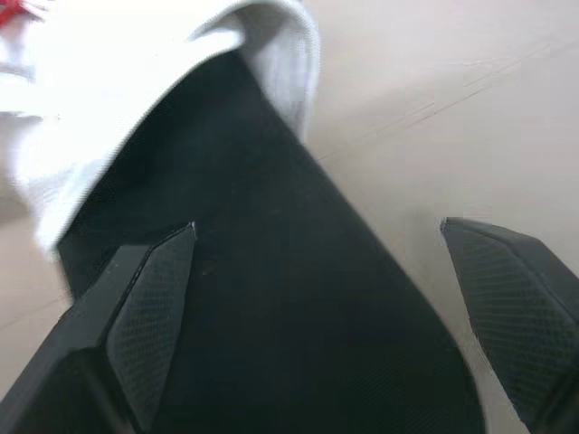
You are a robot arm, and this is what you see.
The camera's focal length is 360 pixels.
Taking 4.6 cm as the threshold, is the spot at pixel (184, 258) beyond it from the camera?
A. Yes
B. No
A. Yes
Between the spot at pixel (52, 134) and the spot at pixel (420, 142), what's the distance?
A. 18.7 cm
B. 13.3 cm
B. 13.3 cm
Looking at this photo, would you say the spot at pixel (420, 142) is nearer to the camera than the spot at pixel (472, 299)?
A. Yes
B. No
B. No
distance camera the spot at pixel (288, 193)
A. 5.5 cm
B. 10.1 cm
B. 10.1 cm
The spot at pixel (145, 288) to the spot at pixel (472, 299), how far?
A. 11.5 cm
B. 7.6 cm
B. 7.6 cm
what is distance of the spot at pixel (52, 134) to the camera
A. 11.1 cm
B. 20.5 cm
A. 11.1 cm
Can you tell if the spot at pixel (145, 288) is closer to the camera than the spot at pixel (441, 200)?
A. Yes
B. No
A. Yes
